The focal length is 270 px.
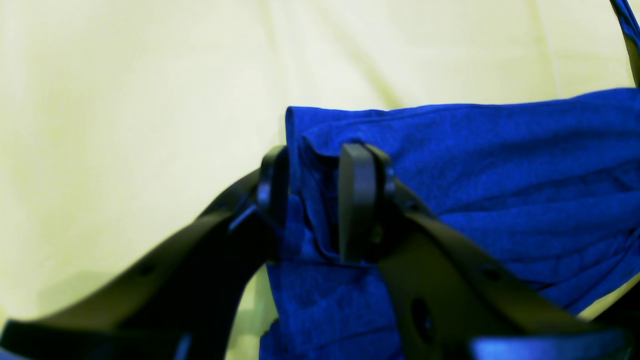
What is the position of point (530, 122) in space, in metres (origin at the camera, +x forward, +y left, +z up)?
(0.221, -0.168, 0.050)

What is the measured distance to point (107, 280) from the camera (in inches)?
5.69

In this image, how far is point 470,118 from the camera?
202 millimetres

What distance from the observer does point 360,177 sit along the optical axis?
8.9cm

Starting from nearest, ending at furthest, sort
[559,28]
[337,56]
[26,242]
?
[26,242]
[337,56]
[559,28]

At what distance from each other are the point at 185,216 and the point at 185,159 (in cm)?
3.3

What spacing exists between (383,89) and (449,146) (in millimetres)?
62

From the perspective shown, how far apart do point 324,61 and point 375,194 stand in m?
0.131

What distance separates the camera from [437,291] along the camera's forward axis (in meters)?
0.069

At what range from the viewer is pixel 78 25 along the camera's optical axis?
0.473ft

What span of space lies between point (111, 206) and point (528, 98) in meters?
0.329

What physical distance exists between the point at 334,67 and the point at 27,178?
18.4cm

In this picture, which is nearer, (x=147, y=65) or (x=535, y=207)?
(x=147, y=65)

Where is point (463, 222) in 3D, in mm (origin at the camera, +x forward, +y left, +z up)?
(189, -96, -27)

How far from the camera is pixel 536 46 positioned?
0.822 ft

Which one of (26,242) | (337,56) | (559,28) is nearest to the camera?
(26,242)

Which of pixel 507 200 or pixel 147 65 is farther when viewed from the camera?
pixel 507 200

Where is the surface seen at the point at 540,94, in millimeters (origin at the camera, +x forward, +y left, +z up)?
(250, -199, 82)

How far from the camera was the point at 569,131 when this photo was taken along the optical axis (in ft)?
0.764

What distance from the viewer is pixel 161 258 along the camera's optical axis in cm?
6.4

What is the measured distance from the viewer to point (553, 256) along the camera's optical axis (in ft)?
0.761

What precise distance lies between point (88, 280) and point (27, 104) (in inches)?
3.79
